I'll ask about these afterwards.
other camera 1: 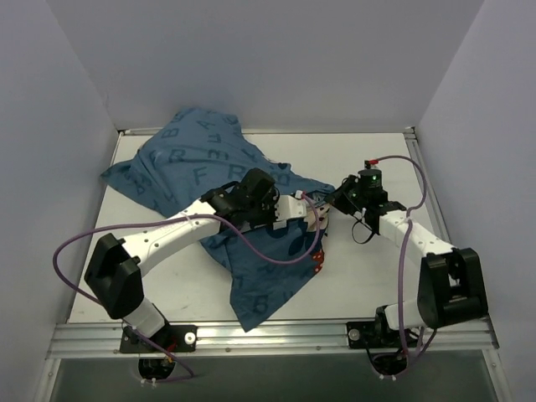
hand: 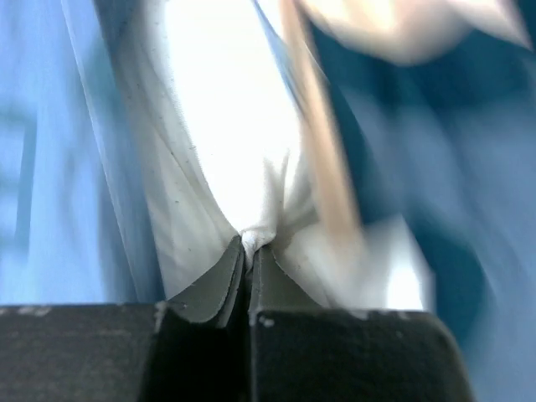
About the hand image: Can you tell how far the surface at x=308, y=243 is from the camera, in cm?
approx. 15.9 cm
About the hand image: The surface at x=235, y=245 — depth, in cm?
approx. 12.9 cm
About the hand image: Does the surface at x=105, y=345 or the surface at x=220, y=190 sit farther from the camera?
the surface at x=220, y=190
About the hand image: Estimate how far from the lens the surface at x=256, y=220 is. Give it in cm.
approx. 14.6 cm
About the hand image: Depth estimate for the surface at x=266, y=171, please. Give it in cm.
approx. 15.3 cm
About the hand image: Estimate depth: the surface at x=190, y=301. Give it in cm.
approx. 7.8 cm
